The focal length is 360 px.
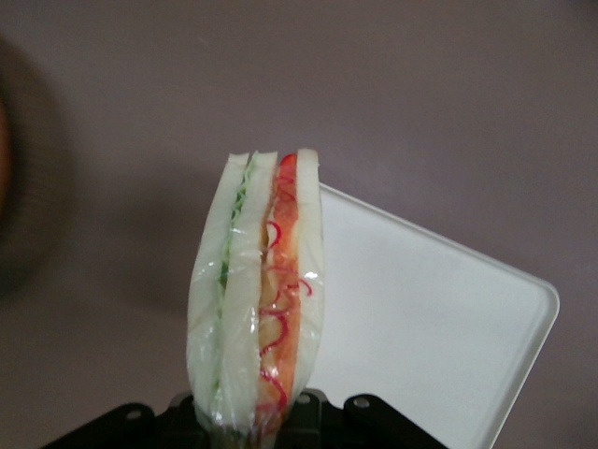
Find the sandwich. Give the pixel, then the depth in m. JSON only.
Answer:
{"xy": [245, 289], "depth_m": 0.136}

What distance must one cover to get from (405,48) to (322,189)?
175 mm

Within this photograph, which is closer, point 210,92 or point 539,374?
point 210,92

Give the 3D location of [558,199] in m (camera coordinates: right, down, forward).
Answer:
(0.307, -0.035, 0.430)

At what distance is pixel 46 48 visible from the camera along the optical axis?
0.34 m

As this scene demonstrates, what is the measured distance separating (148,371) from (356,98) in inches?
14.47

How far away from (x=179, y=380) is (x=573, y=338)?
48.1 centimetres

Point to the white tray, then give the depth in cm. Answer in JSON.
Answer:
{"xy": [410, 310], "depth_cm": 42.0}

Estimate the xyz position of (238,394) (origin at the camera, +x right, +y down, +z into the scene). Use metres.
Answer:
(-0.021, 0.054, 0.119)

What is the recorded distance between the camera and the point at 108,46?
346 mm

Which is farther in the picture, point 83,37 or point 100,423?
point 83,37

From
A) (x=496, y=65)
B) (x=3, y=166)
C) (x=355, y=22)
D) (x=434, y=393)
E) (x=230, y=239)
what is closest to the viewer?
(x=230, y=239)

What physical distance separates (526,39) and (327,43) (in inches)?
8.91

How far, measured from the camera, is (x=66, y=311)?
36.9 centimetres

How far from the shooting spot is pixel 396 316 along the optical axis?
41.9 cm

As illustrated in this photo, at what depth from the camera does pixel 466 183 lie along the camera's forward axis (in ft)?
1.35

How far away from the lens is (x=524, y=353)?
448 mm

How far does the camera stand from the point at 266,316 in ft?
0.43

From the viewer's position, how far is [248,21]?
1.183 ft
